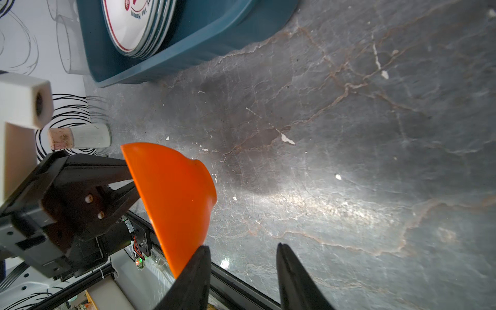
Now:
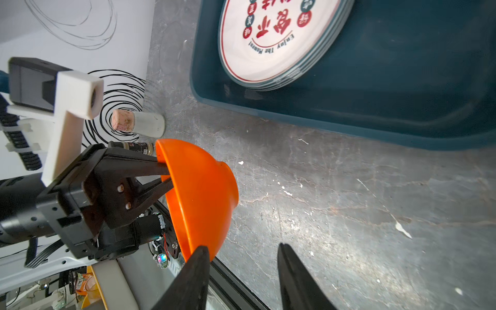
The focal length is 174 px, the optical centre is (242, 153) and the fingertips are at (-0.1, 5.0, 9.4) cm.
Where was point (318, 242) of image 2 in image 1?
[236, 185]
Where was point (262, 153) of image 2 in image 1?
[178, 121]
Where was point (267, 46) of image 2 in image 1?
[142, 8]
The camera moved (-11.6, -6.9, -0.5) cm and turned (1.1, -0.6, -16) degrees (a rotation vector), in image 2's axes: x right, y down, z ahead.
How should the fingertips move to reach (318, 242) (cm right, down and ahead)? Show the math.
In image 1: (236, 185)
Lens distortion: small
With the camera's turn undone = (236, 185) rotated by (-1.1, 0.6, 16) degrees = (229, 186)
Shift in x = 229 - 318 = -89 px
Pixels from centre = 229 - 242 = -13 px
Depth = (focal length * move right - pixels from centre * move ahead) / shift = (174 * (-11.6) - (-13) * (-0.5)) / (-89) = (-2018.4 - 6.5) / (-89) = -2024.9 / (-89) = 22.8 cm
Right of the camera ~ 10.1 cm
Down from the camera ~ 11.0 cm
Offset = (right, down, depth) - fingertips = (10.1, 11.0, 22.8) - (-0.1, 5.0, 9.4) = (10.2, 6.0, 13.4) cm
Between the fingers? no
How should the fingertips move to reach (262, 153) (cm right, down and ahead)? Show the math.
In image 1: (178, 121)
Lens distortion: small
With the camera's turn undone = (178, 121) rotated by (-1.1, 0.6, 16) degrees = (191, 109)
Shift in x = 191 - 262 = -71 px
Pixels from centre = 191 - 242 = -51 px
Depth = (focal length * move right - pixels from centre * move ahead) / shift = (174 * (-11.6) - (-51) * (-0.5)) / (-71) = (-2018.4 - 25.5) / (-71) = -2043.9 / (-71) = 28.8 cm
Right of the camera = (x - centre x) * depth / focal length = (262 - 242) * 28.8 / 174 = 3.3 cm
Down from the camera = (y - centre y) * depth / focal length = (153 - 153) * 28.8 / 174 = 0.0 cm
Offset = (right, down, depth) - fingertips = (3.3, 0.0, 28.8) - (-0.1, 5.0, 9.4) = (3.4, -5.0, 19.4) cm
Between the fingers? no
